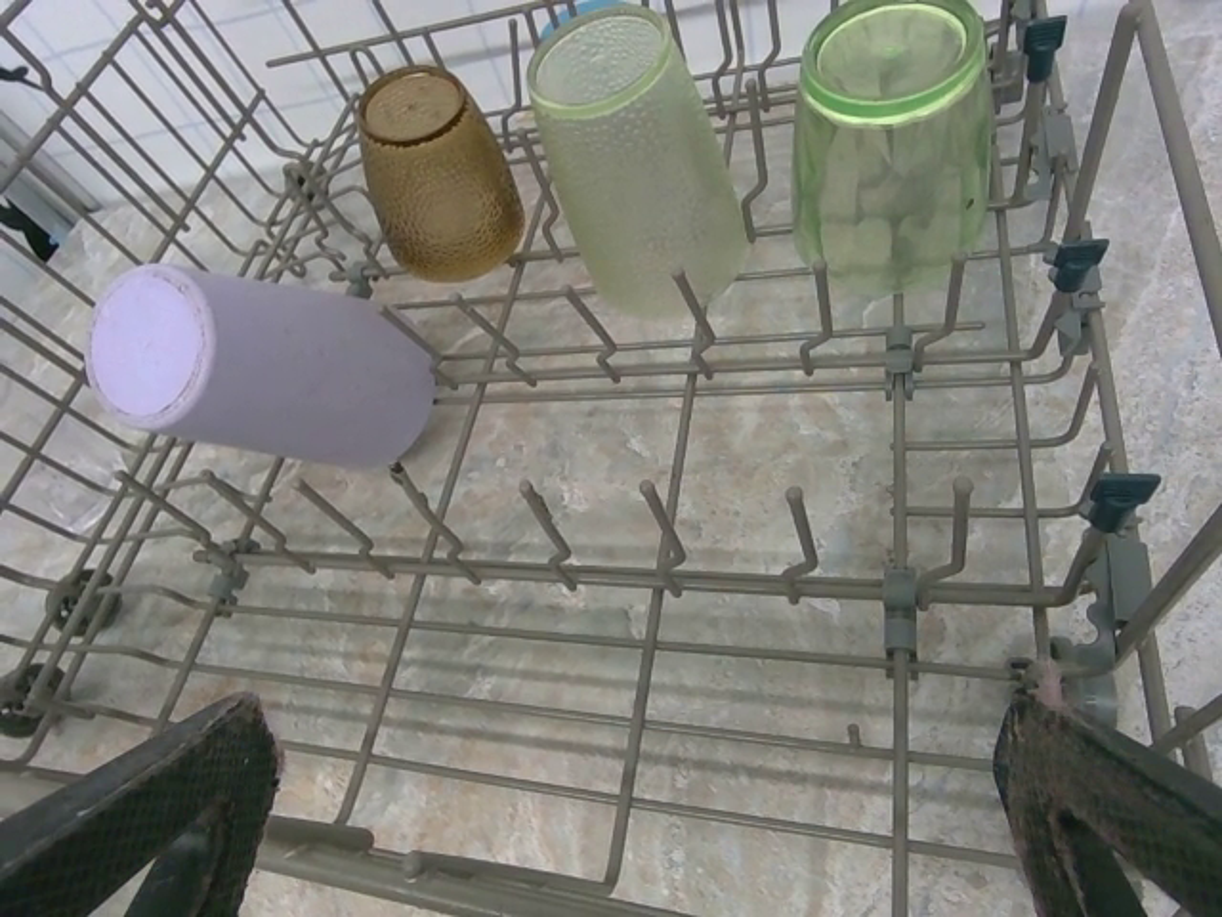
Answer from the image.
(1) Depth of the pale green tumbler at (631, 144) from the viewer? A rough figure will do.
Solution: around 28 centimeters
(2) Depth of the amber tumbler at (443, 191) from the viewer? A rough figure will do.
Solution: around 34 centimeters
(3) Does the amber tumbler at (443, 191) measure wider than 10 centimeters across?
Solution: no
